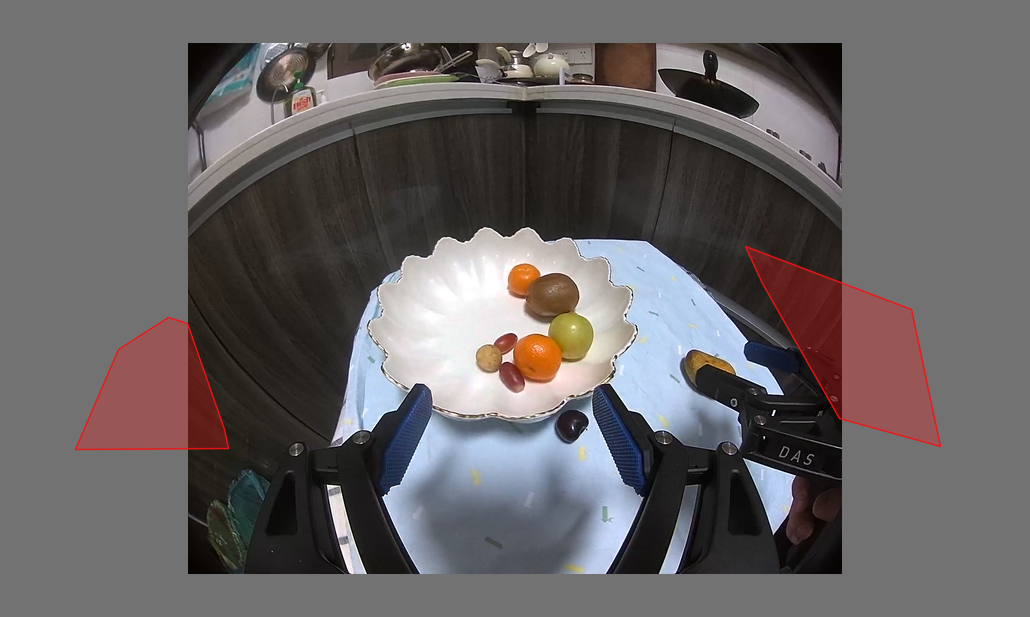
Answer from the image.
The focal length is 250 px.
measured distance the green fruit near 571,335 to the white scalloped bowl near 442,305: 175 mm
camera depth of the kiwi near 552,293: 282 mm
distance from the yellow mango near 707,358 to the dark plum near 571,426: 183 mm
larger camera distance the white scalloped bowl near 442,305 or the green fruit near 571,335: the white scalloped bowl
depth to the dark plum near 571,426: 201 mm
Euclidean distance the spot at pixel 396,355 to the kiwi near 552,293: 180 mm
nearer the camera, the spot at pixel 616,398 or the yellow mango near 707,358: the spot at pixel 616,398
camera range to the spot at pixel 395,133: 325 mm
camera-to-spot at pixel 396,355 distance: 220 mm
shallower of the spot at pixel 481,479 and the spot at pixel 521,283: the spot at pixel 481,479
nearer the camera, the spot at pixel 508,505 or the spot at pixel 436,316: the spot at pixel 508,505
